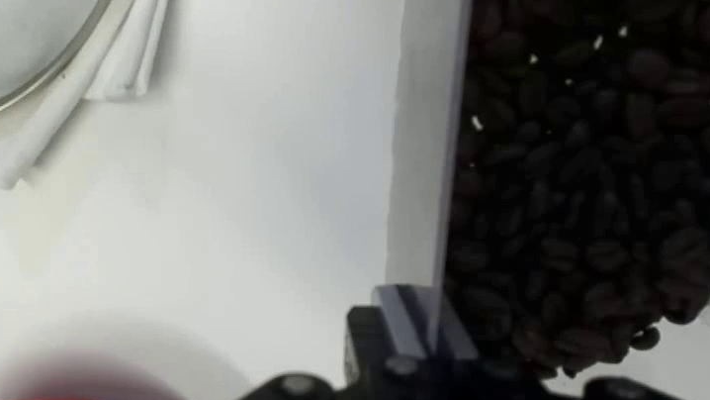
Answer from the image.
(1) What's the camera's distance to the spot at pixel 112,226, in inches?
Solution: Roughly 13.9 in
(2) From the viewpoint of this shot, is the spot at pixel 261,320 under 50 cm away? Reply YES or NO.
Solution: YES
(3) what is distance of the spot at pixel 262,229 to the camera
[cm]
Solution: Roughly 35.7 cm
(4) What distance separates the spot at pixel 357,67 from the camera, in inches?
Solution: Roughly 13.1 in
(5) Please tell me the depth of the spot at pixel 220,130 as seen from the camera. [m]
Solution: Roughly 0.339 m
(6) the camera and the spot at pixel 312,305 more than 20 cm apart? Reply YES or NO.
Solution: YES
